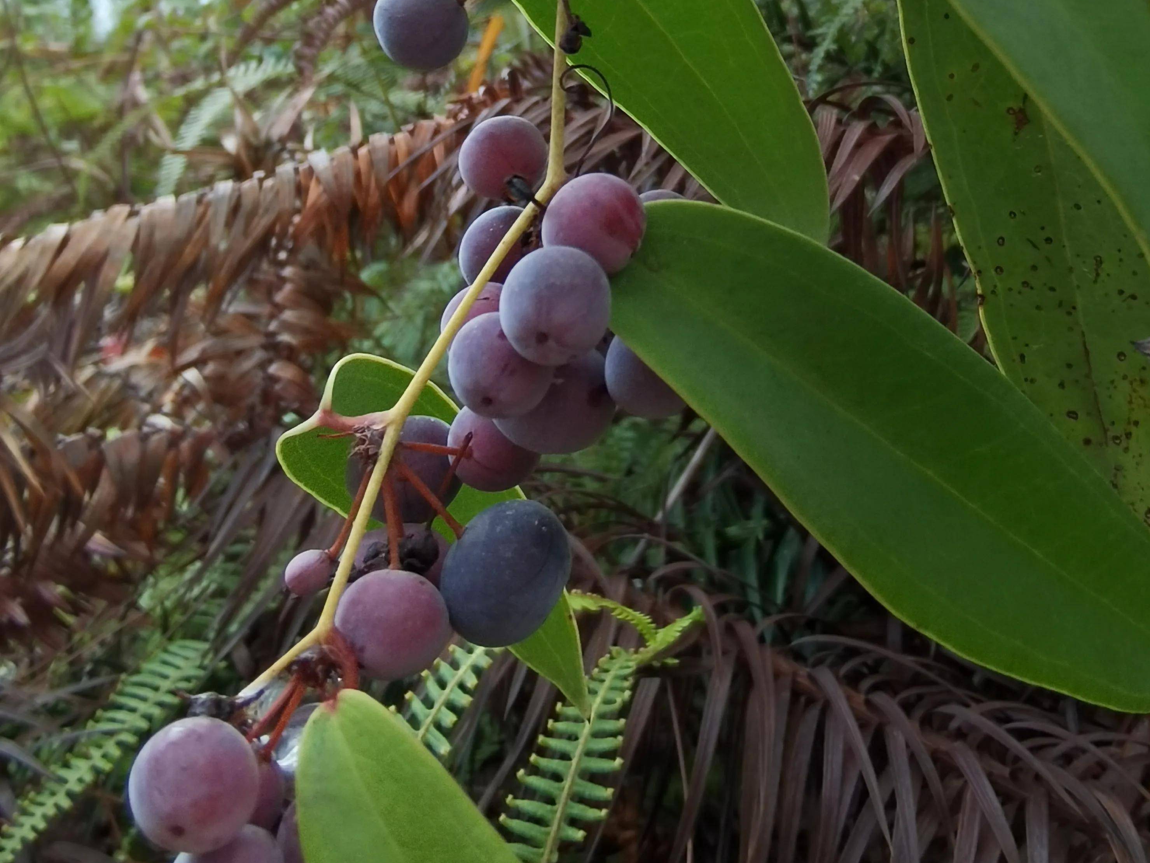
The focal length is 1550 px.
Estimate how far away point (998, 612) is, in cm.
13.9
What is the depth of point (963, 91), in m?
0.164
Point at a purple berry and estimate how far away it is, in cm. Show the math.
Pixel: (505, 573)
Opposite edges: (472, 641), (540, 505)
Size in the image = sqrt((540 - 472)^2 + (641 - 505)^2) = 152 px
True size ≈ 1.4 cm
Depth = focal length * true size / size in the image = 1550 * 1.4 / 152 = 14.3 cm
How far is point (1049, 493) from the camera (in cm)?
13.7
